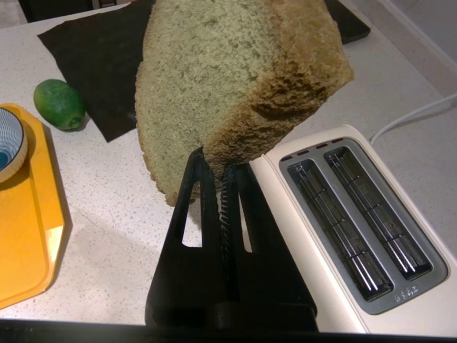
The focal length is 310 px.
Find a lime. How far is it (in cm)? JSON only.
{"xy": [57, 103], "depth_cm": 43.4}
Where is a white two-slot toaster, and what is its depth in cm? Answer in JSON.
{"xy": [356, 224], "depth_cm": 28.1}
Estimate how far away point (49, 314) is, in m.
0.354
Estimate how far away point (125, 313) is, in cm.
35.7
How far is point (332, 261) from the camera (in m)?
0.257
